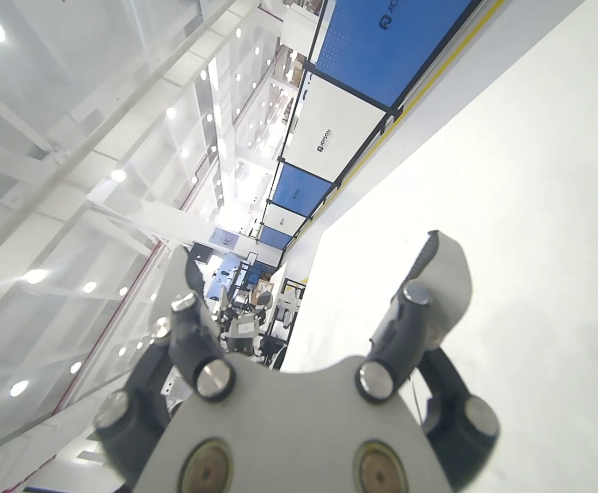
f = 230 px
Check: the surface at (252, 92) nearer than 10m to camera? (Y/N) -> Y
In this picture, how far from the camera is the surface at (241, 66) (m)? A rough figure will do. Leave out the unit. -> 7.3
please estimate depth for the surface at (238, 127)
In m, please. A rough figure will do. Leave out the unit. -> 7.2
What's the distance between the surface at (379, 126) and the surface at (101, 359) (m)? A rough figure will do. Leave out the unit. -> 7.6
What's the distance to the surface at (101, 359) from the camera position (m)? A rough figure will do. Leave out the unit. -> 5.0
Straight-line distance, the surface at (241, 66) to the surface at (365, 21) (m)? A rough figure will do. Leave out the unit. -> 7.5
How far into the scene is the surface at (365, 21), counting from the camera (m)? A rough figure will do. Leave out the unit. -> 1.7
Give the 3D distance separating the surface at (238, 127) and the surface at (252, 92). In m, please. A rough figure will do. Leave out the unit. -> 1.5
